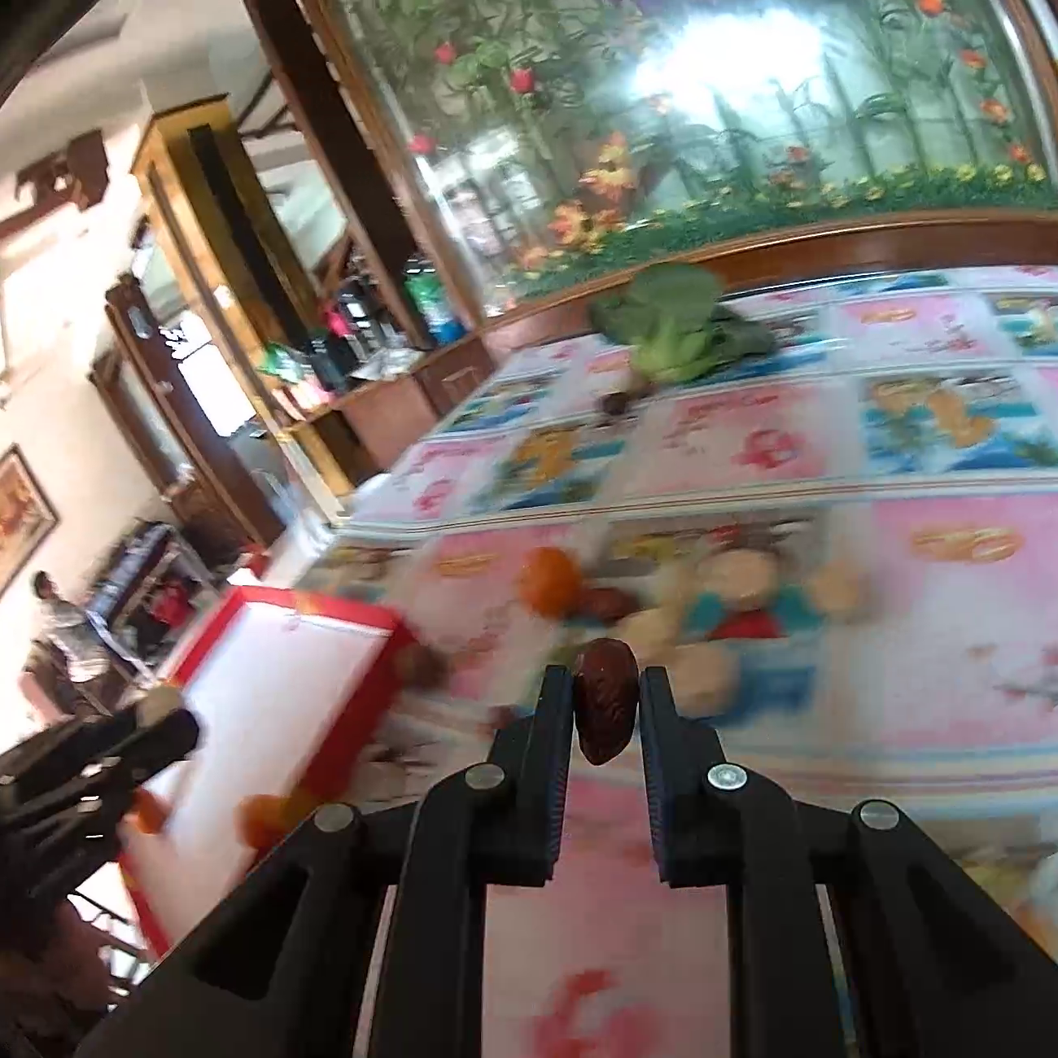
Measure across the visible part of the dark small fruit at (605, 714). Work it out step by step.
True size ≈ 3.0 cm
Endpoints: (605, 638), (605, 762)
Apparent size = 762 - 638 = 124 px
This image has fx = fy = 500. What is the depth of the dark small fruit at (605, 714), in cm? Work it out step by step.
Depth = focal length × true size / apparent size = 500 × 3.0 / 124 = 12.1 cm
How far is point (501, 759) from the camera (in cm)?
8.5
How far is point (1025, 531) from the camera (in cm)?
15.8
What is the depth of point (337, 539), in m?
0.409
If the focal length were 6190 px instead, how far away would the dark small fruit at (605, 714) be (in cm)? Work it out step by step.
Depth = focal length × true size / apparent size = 6190 × 3.0 / 124 = 149.8 cm
